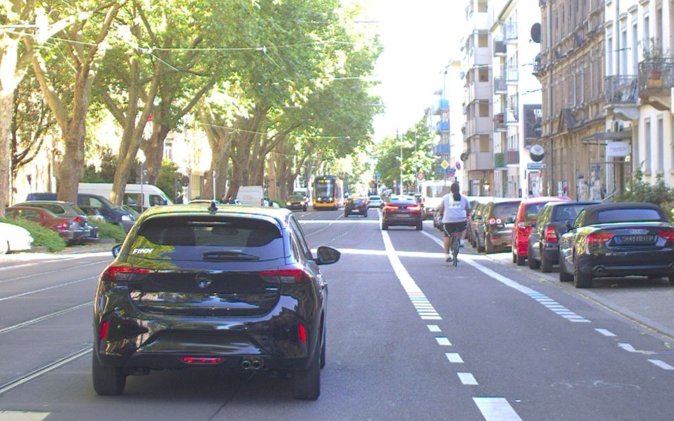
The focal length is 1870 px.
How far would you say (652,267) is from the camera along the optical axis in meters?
30.2

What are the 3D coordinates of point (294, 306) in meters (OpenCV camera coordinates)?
(-0.30, 0.67, 13.10)

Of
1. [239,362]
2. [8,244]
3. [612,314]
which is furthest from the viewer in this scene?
[8,244]

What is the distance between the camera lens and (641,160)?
2833 inches

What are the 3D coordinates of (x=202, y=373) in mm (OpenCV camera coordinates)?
(-933, 1124, 12972)

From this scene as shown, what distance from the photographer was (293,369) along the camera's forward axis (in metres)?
13.2

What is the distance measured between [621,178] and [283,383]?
64.1 meters

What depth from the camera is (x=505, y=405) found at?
13.8m

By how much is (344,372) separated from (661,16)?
52460mm

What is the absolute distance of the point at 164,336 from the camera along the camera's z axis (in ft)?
43.2

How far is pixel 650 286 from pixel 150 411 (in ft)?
65.0

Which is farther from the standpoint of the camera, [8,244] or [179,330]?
[8,244]

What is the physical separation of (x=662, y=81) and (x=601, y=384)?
45297 mm

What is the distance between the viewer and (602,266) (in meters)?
30.4

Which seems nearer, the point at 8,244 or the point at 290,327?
the point at 290,327

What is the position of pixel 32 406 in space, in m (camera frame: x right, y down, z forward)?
(-2.12, 1.36, 13.03)

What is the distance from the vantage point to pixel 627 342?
2055 centimetres

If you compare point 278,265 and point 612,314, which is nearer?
point 278,265

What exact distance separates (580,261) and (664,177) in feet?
109

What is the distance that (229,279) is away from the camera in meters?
13.0

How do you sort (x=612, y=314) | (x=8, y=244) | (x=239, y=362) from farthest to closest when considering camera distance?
(x=8, y=244)
(x=612, y=314)
(x=239, y=362)

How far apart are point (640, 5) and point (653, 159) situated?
253 inches

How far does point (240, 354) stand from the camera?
1280 cm
